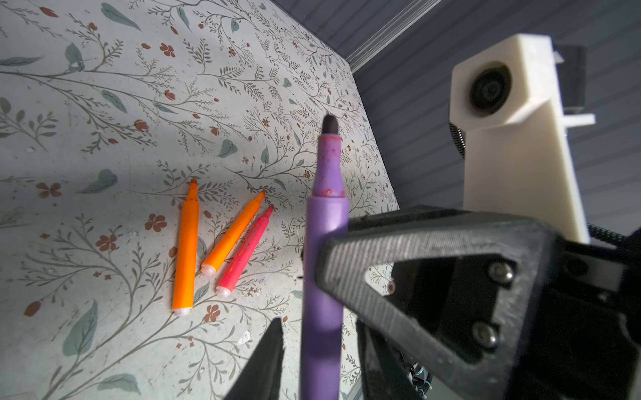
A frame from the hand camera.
[request] Suppose a hand presses on the camera-view right side of the uncapped pink-red pen at x=244, y=252 and shoves it sideways; will the uncapped pink-red pen at x=244, y=252 go toward the gripper or away from the gripper?
[reply] away from the gripper
[request] Is the sign of range_to(the uncapped pink-red pen at x=244, y=252) minus range_to(the purple pen at x=323, y=293) positive or negative?
[reply] positive
[request] Suppose someone insists the purple pen at x=323, y=293 is not closer to the camera than the uncapped pink-red pen at x=244, y=252. Are they right or wrong?
[reply] wrong
